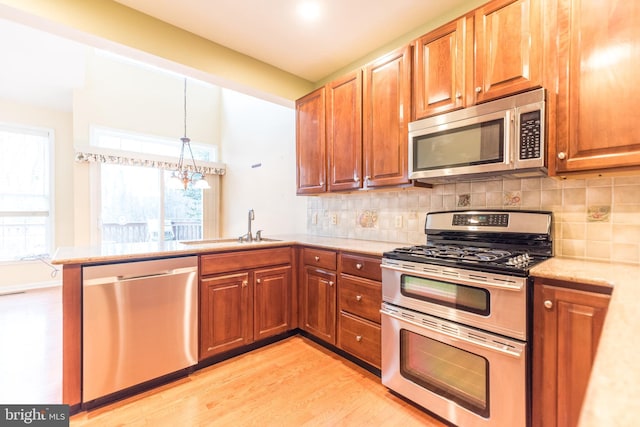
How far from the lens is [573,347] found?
4.06 feet

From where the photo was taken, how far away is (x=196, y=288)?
83.7 inches

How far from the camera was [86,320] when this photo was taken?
1.71 meters

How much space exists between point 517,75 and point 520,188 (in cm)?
69

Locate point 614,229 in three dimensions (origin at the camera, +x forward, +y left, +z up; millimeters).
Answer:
(1555, -1572, -85)

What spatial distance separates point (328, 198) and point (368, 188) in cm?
88

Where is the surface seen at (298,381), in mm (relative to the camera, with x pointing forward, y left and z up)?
(2062, 152, -1190)

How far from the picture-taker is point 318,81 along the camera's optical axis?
3.33 meters

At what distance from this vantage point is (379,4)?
2.09 meters

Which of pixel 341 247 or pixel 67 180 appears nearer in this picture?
pixel 341 247

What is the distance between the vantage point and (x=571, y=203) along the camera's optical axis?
1686mm

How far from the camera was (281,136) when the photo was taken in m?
3.93

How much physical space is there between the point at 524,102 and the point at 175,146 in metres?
5.47

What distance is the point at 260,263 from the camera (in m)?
2.49

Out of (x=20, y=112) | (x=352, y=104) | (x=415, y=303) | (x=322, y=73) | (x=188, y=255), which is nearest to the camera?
(x=415, y=303)

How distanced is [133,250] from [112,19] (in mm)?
1615

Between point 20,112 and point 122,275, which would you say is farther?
point 20,112

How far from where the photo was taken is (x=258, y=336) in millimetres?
2477

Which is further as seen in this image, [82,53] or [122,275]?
[82,53]

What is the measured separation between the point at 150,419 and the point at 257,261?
1.20 meters

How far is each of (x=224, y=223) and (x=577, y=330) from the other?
5349 mm

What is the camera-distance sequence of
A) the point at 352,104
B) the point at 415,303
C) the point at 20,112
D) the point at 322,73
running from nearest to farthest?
the point at 415,303, the point at 352,104, the point at 322,73, the point at 20,112

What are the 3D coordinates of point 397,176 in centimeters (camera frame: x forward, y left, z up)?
(221, -59, 28)
